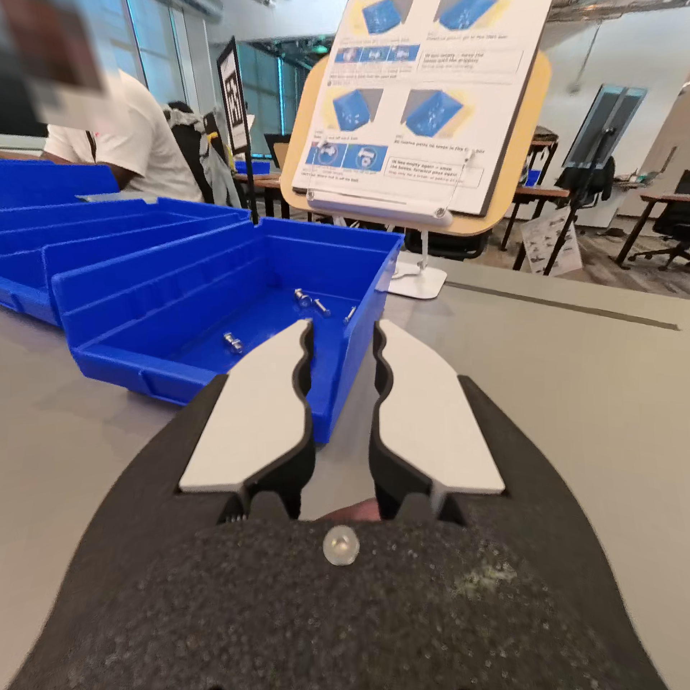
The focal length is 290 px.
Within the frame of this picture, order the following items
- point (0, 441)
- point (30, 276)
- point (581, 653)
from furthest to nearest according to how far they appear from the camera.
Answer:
1. point (30, 276)
2. point (0, 441)
3. point (581, 653)

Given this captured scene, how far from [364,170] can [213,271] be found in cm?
25.8

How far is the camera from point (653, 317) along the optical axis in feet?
1.488

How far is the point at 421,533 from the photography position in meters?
0.051

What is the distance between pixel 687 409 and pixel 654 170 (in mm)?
7022

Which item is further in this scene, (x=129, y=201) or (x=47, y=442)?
(x=129, y=201)

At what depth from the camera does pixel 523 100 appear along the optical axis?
35.6 cm

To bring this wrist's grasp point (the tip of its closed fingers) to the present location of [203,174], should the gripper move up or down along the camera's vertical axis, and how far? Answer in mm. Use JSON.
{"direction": "up", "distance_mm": 785}

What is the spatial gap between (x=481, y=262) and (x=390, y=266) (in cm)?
338.7

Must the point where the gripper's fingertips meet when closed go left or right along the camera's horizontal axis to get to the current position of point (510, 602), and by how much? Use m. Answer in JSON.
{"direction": "right", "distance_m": 0.025}

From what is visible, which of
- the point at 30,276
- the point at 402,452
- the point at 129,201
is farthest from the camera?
the point at 129,201

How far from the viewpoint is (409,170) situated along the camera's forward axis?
1.297 feet

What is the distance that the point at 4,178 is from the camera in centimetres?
62.2

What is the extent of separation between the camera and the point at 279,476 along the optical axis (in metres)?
0.067

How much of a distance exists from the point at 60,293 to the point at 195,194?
4.542 feet

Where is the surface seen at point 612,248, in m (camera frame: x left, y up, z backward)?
(-3.809, 1.368, -4.121)

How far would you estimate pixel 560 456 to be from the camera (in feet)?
0.727

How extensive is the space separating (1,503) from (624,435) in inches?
17.43

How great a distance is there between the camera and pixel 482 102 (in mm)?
369

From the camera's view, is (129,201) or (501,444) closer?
(501,444)

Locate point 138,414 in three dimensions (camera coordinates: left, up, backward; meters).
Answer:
(0.166, -0.055, -0.232)

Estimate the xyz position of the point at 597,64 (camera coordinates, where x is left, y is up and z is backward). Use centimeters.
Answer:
(-371.9, 413.3, -427.1)

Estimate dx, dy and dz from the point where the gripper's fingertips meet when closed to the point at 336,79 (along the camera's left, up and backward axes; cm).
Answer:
(1.2, 39.1, -29.3)

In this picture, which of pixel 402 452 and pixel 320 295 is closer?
pixel 402 452

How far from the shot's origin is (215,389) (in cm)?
8.7

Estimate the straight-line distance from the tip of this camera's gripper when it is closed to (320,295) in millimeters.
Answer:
311

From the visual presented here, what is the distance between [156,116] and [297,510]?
1480mm
